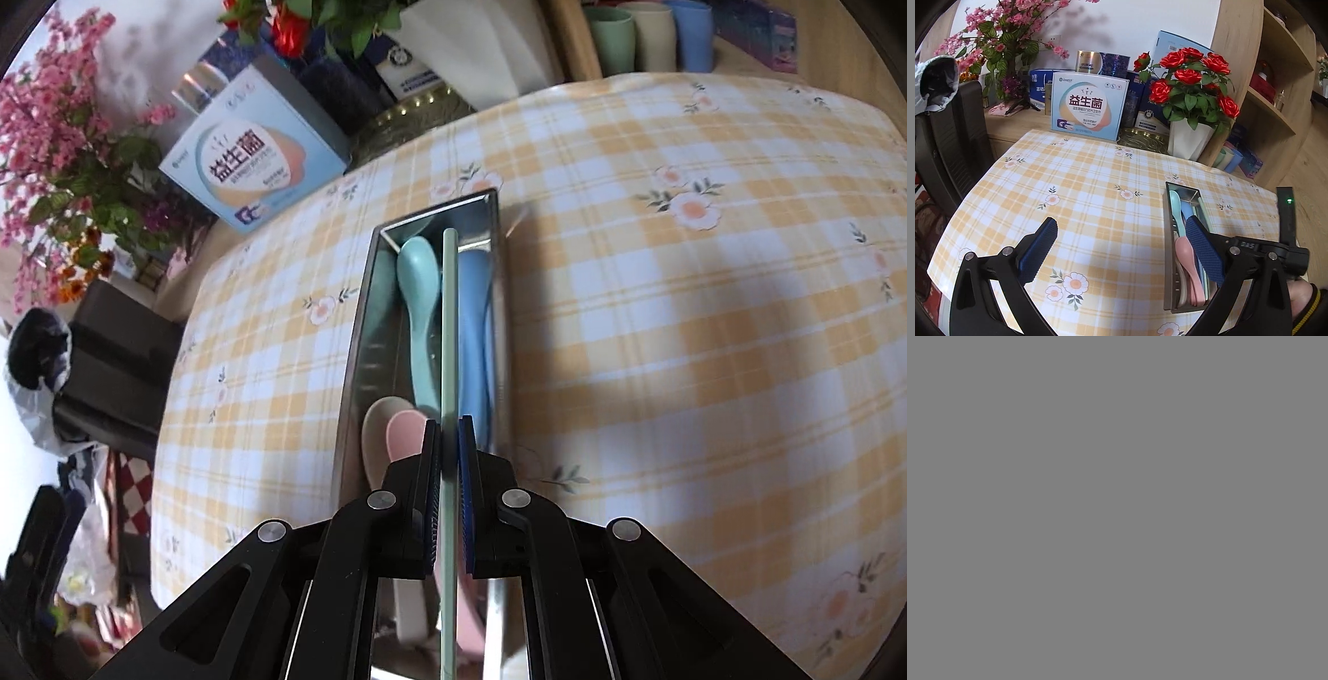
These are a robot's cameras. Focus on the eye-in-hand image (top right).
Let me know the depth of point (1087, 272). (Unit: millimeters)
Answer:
Estimated at 213 mm.
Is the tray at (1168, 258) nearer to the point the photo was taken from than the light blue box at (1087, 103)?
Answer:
yes
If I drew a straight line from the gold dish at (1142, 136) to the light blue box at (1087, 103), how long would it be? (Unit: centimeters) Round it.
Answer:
That's roughly 29 cm.
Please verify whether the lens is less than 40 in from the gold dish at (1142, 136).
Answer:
yes
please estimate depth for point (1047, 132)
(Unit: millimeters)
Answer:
That's 516 mm.
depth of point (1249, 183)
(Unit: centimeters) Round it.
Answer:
About 56 cm.
